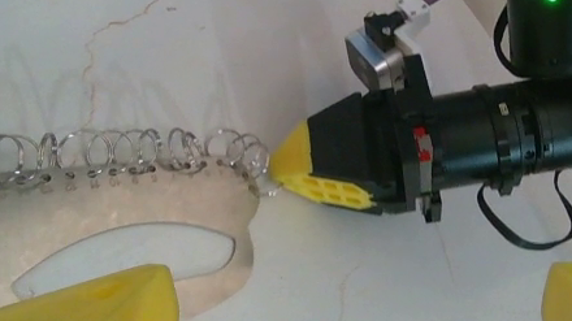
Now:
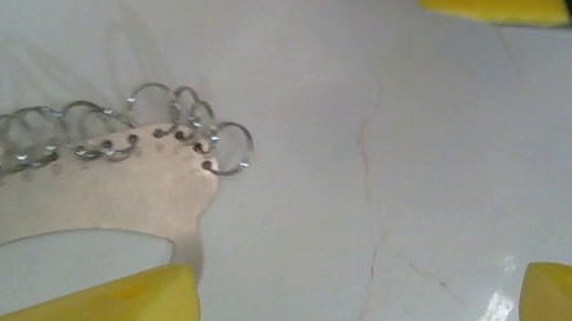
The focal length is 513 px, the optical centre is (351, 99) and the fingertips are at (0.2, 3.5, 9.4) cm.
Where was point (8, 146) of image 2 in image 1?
[124, 155]
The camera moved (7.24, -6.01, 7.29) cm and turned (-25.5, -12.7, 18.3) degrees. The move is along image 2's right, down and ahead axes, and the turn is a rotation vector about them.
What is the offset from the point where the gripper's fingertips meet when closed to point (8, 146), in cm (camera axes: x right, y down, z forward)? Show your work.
In image 1: (124, 155)
Lens distortion: small
Without the rotation = (124, 155) rotated by (25.5, 12.7, -18.3) degrees = (237, -23)
Shift in x = 237 − 8 = 229 px
Pixels from centre = 237 − 351 = -114 px
Depth = (focal length × move right − pixels from centre × move ahead) ÷ shift = (513 × 7.24 − (-114) × 7.29) ÷ 229 = (3714.12 − (-831.06)) ÷ 229 = 4545.18 ÷ 229 = 19.8 cm
Right of the camera ≈ -13.4 cm
Down from the camera ≈ 1.8 cm
From the fingertips = (right, down, depth) − fingertips = (-13.4, 1.8, 19.8) − (0.2, 3.5, 9.4) = (-13.6, -1.7, 10.4) cm
Between the fingers? no
